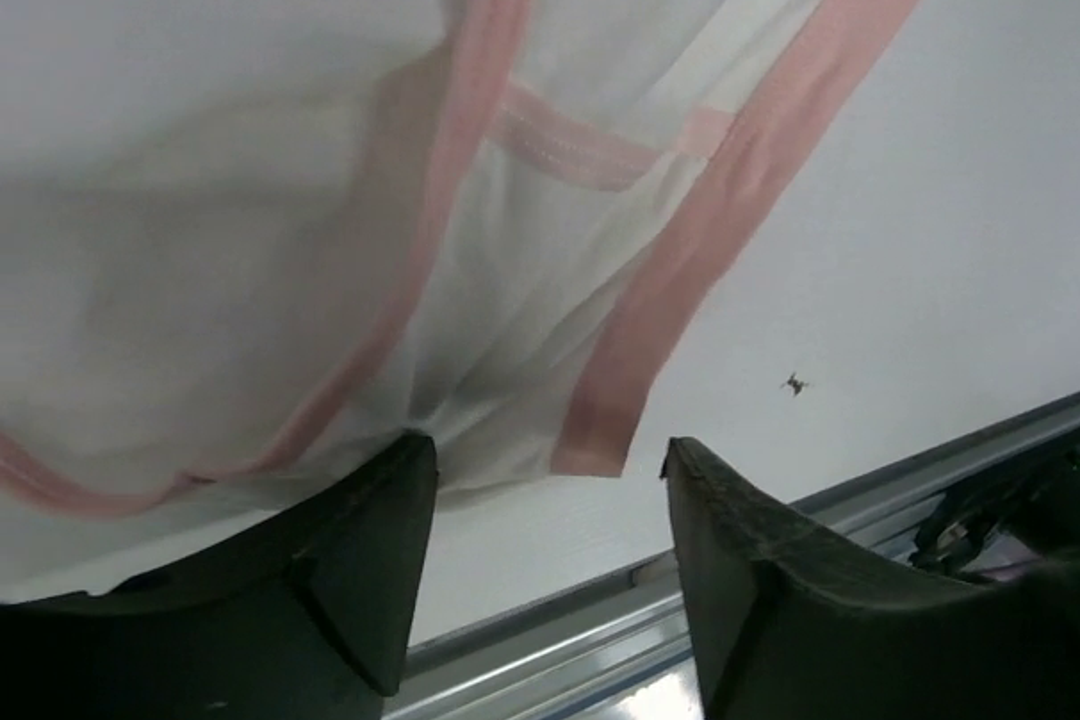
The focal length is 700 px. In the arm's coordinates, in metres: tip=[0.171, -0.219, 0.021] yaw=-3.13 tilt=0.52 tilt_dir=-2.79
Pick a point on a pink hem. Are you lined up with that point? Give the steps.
Pink hem: at (793, 104)
Spot straight below the gripper: (521, 409)
Error right in the image ≈ 0.063 m
Error up in the image ≈ 0.058 m
Image right, in the arm's axes = (cos(yaw), sin(yaw)) = (cos(-3.13), sin(-3.13)) = (-1.000, -0.012)
Image up, in the arm's axes = (-sin(yaw), cos(yaw)) = (0.012, -1.000)
Move = error right × image right + error up × image up = 0.063 × (-1.000, -0.012) + 0.058 × (0.012, -1.000) = (-0.062, -0.059) m
New position = tip + move = (0.171, -0.219) + (-0.062, -0.059) = (0.109, -0.278) m
Distance to move = √((-0.062)² + (-0.059)²) = 0.086 m
Lined up (within 0.02 m)? 0.086 ≥ 0.02, so no
